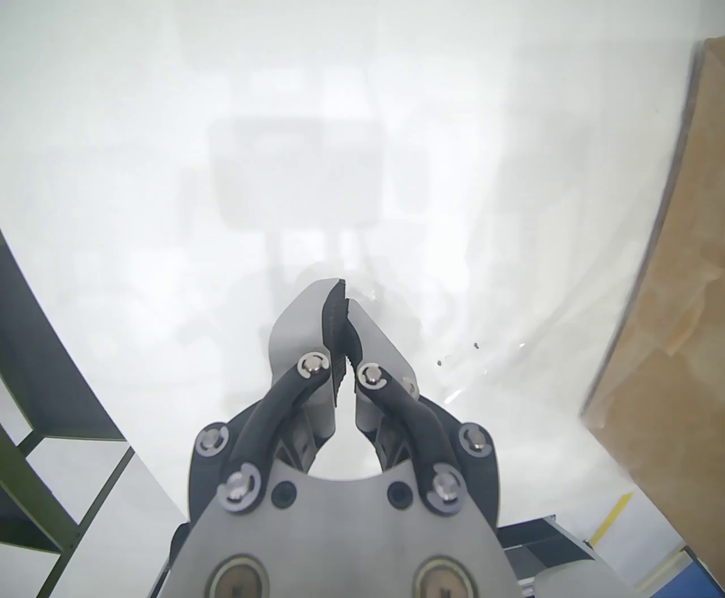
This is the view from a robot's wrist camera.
How much distance separates the camera from the point at x=350, y=397 (cm)?
=> 16.7 cm.
closer one? the point at x=363, y=46 / the point at x=583, y=384
=> The point at x=363, y=46.
How far is the point at x=331, y=298 from me, looking through this camera (cm)?
=> 11.8 cm.
